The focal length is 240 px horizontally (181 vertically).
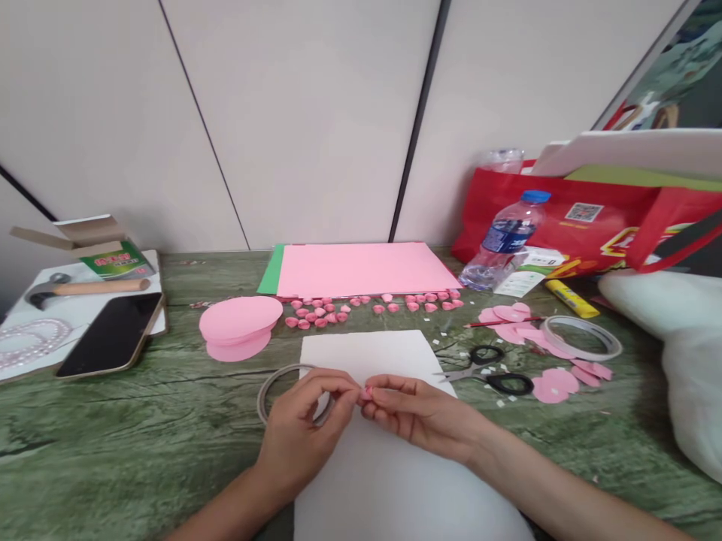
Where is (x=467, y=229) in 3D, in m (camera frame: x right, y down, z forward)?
(0.228, -0.117, 0.542)

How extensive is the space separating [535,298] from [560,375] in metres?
0.196

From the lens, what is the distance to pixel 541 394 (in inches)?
11.97

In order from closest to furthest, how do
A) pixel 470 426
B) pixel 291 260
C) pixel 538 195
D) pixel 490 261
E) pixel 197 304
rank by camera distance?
pixel 470 426 → pixel 538 195 → pixel 197 304 → pixel 490 261 → pixel 291 260

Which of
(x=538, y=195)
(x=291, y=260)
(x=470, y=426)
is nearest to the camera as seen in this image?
(x=470, y=426)

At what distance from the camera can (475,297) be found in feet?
1.530

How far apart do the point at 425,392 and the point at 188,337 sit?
330 millimetres

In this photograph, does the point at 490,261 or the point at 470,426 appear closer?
the point at 470,426

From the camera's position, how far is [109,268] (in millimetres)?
366

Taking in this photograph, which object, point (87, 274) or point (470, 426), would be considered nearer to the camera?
point (470, 426)

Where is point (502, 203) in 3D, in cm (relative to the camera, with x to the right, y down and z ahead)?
(25.2, -16.1, 45.7)

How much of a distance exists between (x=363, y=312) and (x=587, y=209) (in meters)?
0.404

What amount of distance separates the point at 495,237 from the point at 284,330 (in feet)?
1.227

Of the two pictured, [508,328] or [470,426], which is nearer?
[470,426]

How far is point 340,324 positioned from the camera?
1.229 feet

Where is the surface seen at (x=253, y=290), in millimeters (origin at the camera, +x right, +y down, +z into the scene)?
(-201, 50, 427)

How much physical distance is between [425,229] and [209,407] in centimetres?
58.4

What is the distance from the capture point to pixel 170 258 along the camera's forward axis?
0.491 m

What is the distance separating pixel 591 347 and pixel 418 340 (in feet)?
0.826

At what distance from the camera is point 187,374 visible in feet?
0.922

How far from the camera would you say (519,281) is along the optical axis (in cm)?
44.0

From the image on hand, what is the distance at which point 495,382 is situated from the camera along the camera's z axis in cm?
30.4

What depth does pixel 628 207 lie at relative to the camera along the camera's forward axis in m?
0.378
